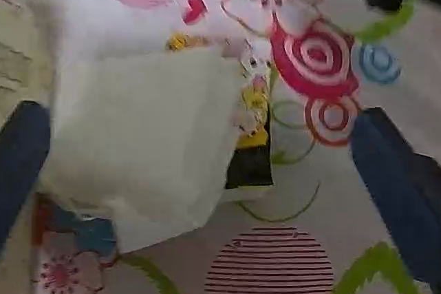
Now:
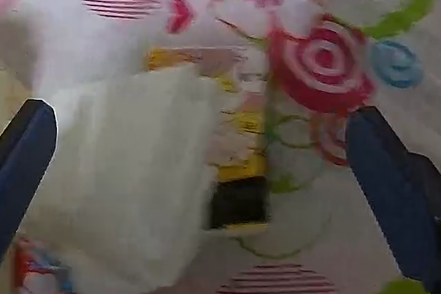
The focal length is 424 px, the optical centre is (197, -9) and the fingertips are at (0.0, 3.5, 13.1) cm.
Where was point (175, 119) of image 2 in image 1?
[208, 90]
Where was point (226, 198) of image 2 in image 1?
[236, 163]
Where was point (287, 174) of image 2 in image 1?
[282, 149]
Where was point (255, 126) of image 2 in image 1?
[262, 104]
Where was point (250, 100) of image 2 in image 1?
[256, 83]
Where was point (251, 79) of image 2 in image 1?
[258, 66]
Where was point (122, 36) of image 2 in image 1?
[142, 21]
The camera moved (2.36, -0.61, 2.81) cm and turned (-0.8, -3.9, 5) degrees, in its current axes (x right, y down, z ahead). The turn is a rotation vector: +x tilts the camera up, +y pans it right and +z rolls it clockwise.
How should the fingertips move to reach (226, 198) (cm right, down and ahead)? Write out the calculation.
Same point in image 1: (236, 163)
Lens distortion: large, but it has little effect on this depth
Without the rotation = (236, 163) rotated by (0.8, 3.9, -5) degrees = (280, 152)
Disparity in x = 280 − 226 = 54 px
Pixels from centre = 280 − 197 = 83 px
Depth = (focal length × move right − pixels from centre × move ahead) / disparity = (424 × 2.36 − 83 × 2.81) / 54 = (1000.64 − 233.23) / 54 = 767.41 / 54 = 14.2 cm
Right of the camera ≈ 1.0 cm
Down from the camera ≈ 7.6 cm
Offset = (right, down, depth) − fingertips = (1.0, 7.6, 14.2) − (0.0, 3.5, 13.1) = (1.0, 4.1, 1.1) cm
Would closing now pinch that exact spot? no
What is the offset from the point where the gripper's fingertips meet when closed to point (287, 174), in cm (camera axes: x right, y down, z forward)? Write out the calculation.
Same point in image 1: (282, 149)
Lens distortion: large, but it has little effect on this depth
Without the rotation = (282, 149) rotated by (0.8, 3.9, -5) degrees = (325, 136)
Disparity in x = 325 − 287 = 38 px
Pixels from centre = 325 − 197 = 128 px
Depth = (focal length × move right − pixels from centre × move ahead) / disparity = (424 × 2.36 − 128 × 2.81) / 38 = (1000.64 − 359.68) / 38 = 640.96 / 38 = 16.9 cm
Right of the camera ≈ 3.9 cm
Down from the camera ≈ 7.9 cm
Offset = (right, down, depth) − fingertips = (3.9, 7.9, 16.9) − (0.0, 3.5, 13.1) = (3.9, 4.4, 3.8) cm
Would closing now pinch that exact spot? no
